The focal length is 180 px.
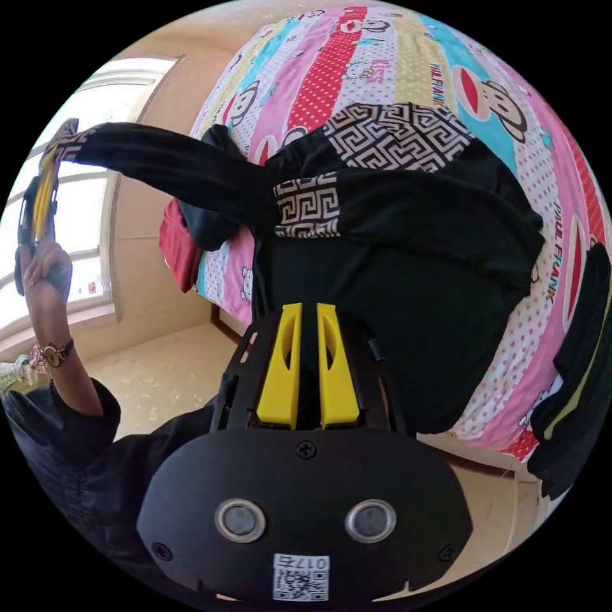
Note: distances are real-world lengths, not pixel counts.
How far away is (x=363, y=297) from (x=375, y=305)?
22 millimetres

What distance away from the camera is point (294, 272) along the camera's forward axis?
31.1 cm

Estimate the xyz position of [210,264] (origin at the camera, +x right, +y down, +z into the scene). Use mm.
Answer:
(-276, -137, 480)

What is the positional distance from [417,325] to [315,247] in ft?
0.652

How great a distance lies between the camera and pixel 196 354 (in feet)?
4.151

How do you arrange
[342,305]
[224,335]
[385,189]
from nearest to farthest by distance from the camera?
1. [385,189]
2. [342,305]
3. [224,335]

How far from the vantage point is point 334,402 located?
64mm

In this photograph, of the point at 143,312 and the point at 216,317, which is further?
the point at 216,317

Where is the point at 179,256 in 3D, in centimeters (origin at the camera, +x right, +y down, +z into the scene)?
(-41.6, -18.3, 50.1)

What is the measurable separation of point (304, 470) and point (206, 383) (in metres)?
1.274

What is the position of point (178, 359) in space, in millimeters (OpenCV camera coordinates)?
(-962, 371, 1151)

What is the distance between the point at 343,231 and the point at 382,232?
0.185 ft

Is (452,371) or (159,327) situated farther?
(159,327)

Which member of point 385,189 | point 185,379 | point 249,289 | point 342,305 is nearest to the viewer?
point 385,189

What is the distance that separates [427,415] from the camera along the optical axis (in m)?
0.220

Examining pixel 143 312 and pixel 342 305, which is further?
pixel 143 312

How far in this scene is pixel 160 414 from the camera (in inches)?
28.80

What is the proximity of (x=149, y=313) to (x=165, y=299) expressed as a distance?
18.2 cm

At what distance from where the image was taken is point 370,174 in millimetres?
193

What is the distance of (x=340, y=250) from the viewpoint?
0.864ft

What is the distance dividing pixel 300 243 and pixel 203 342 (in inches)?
57.82

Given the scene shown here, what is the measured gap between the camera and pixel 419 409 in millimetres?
226

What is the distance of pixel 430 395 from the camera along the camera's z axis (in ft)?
0.707
